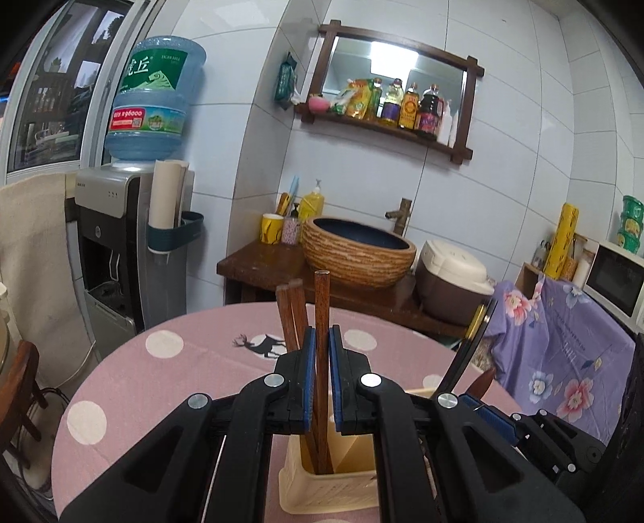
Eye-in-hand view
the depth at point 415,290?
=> 0.812 meters
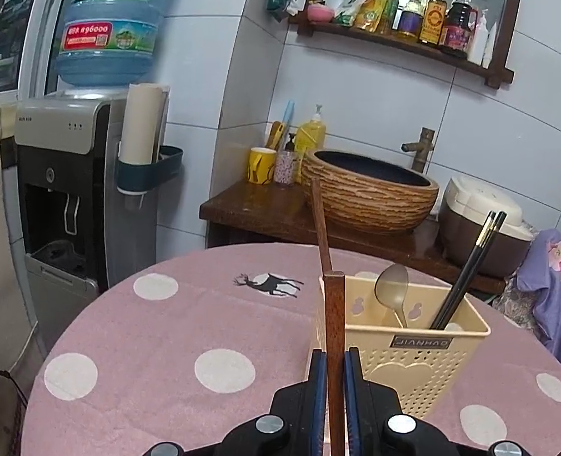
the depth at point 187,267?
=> 0.547 meters
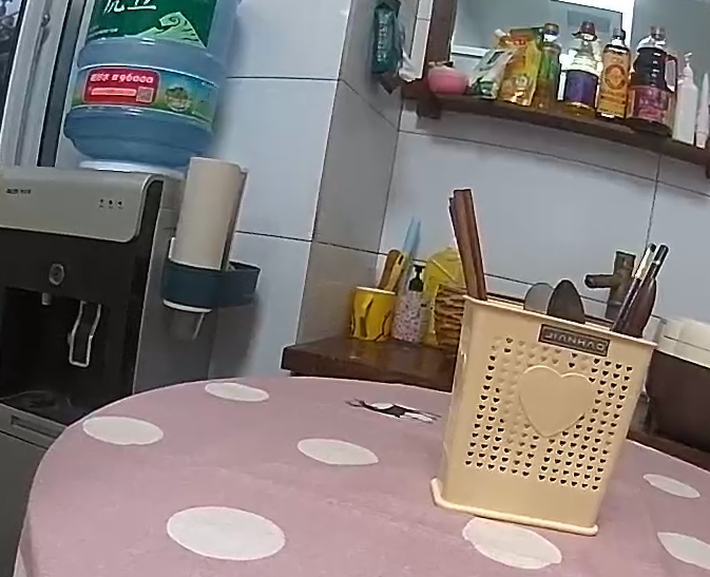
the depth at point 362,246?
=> 1.372 meters
